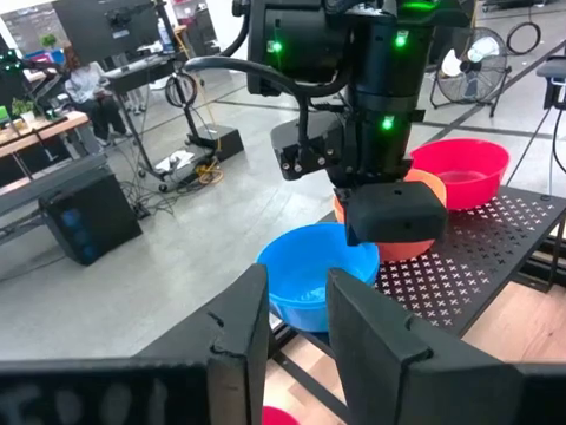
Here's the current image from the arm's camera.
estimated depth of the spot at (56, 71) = 309 centimeters
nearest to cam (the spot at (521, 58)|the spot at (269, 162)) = the spot at (269, 162)
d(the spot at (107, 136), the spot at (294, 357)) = 362 centimeters
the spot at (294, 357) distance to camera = 50 centimeters
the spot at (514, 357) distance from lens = 44 centimeters
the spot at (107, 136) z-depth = 357 centimeters
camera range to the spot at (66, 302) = 220 centimeters
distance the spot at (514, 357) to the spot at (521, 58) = 417 centimeters
